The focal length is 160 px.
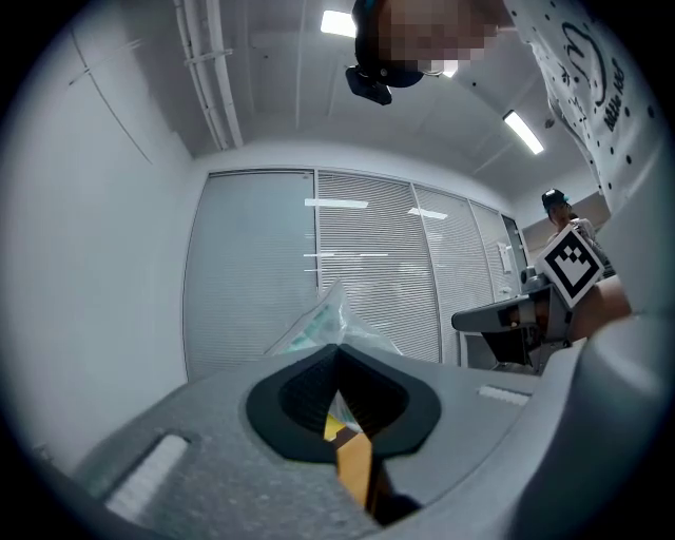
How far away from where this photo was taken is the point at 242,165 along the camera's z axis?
4.171 ft

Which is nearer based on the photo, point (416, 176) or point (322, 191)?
point (322, 191)

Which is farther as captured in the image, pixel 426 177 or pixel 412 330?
pixel 426 177

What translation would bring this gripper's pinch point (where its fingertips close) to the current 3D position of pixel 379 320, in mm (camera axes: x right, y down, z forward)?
(327, 370, 1138)

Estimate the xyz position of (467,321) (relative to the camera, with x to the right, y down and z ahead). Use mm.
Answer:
(164, 67, 164)

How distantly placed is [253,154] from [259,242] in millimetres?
1017

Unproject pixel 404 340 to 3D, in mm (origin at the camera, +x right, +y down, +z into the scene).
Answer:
(574, 623, 1256)

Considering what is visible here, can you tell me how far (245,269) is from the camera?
3.626ft

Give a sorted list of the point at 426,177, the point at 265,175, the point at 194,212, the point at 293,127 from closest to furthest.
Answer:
the point at 194,212 < the point at 265,175 < the point at 293,127 < the point at 426,177

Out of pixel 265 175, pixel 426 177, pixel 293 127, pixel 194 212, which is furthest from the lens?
pixel 426 177

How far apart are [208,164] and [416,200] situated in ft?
7.526

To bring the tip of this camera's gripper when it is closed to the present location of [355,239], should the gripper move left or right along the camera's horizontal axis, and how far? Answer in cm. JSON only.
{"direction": "right", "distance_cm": 14.5}

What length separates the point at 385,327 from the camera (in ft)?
4.082

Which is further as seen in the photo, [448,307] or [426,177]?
[426,177]

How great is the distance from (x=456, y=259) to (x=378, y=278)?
42.29 inches

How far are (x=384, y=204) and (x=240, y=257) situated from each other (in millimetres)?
1410

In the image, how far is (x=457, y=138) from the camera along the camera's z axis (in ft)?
6.553

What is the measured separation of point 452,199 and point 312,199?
193.5 cm

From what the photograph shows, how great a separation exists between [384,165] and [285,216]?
4.341 feet

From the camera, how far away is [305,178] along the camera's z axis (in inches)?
54.98

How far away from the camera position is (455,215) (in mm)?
1775

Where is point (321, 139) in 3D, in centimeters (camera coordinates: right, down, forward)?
(-19.8, -149.5, 154.5)

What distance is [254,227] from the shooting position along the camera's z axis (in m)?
1.190

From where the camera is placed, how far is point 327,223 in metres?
1.335

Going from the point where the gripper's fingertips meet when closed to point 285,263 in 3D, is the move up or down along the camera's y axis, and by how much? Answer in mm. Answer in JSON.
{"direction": "up", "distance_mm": 95}

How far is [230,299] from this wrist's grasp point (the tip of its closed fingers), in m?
1.235

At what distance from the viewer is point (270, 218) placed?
1.234 meters
